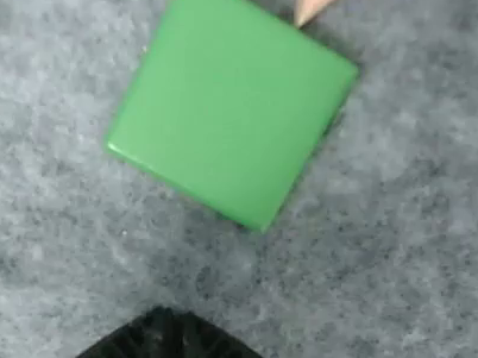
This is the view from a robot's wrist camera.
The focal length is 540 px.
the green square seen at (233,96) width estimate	3.5 cm
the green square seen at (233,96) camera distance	9.6 cm
